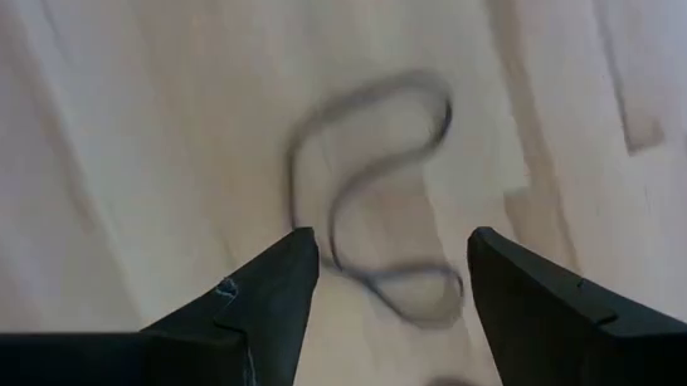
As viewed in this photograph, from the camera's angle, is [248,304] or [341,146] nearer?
[248,304]

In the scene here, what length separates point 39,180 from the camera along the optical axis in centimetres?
17.9

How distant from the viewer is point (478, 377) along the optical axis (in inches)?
7.34

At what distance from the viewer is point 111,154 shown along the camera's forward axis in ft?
0.576

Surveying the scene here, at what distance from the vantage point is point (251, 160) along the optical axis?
6.85 inches

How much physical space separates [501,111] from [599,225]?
67 millimetres

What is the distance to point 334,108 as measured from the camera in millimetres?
169

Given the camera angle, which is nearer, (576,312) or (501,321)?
(576,312)

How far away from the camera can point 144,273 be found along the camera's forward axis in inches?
7.24

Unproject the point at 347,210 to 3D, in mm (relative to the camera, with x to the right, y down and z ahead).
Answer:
(2, 7, 176)

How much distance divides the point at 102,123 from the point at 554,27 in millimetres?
191

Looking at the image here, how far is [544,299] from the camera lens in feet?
0.233

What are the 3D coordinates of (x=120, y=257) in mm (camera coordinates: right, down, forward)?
(-97, 28, 183)

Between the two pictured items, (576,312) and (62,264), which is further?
(62,264)

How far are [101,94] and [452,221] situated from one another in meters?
0.157

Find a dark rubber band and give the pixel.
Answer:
(351, 181)

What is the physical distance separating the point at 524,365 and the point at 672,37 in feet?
0.530

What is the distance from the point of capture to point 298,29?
16.5cm
